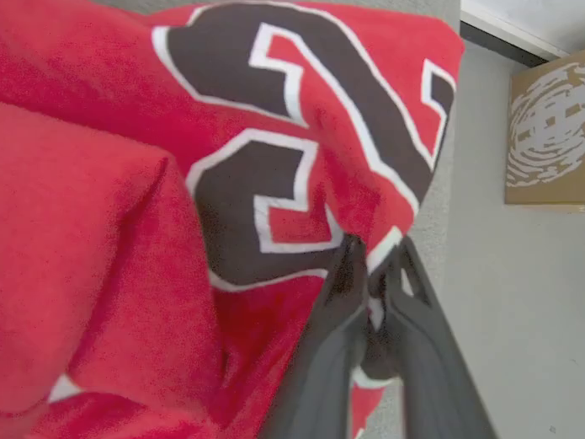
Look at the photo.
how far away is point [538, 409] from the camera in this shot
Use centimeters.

65 cm or so.

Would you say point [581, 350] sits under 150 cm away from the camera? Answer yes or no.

Yes.

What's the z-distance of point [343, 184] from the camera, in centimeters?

That's 10 cm.

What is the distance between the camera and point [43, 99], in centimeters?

Looks like 10 cm.

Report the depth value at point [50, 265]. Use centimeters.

8 cm or so.

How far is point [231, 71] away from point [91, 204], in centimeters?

approx 4 cm

